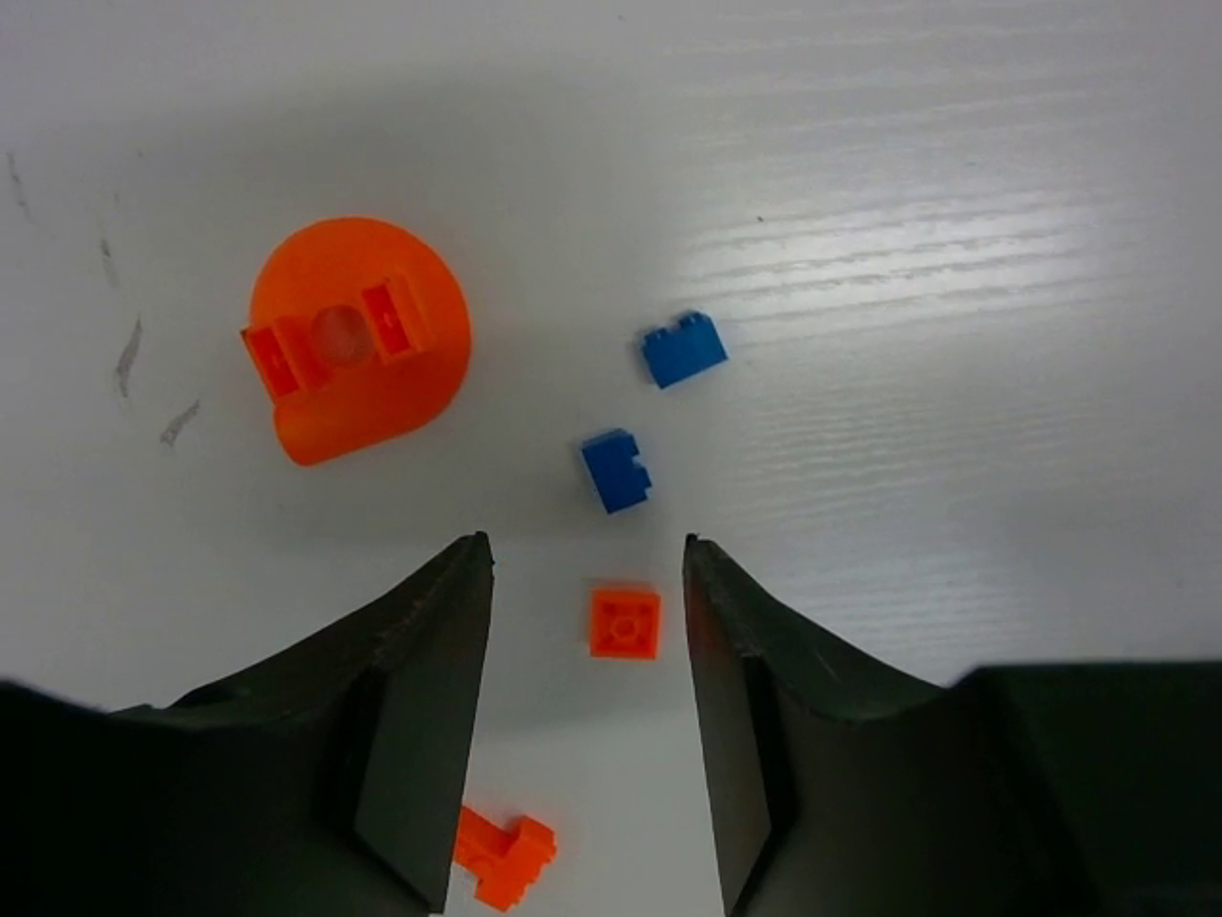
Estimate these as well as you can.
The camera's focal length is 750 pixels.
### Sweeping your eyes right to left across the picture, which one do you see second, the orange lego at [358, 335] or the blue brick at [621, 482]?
the orange lego

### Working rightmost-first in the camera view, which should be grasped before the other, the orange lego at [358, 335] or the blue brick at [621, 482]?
the blue brick

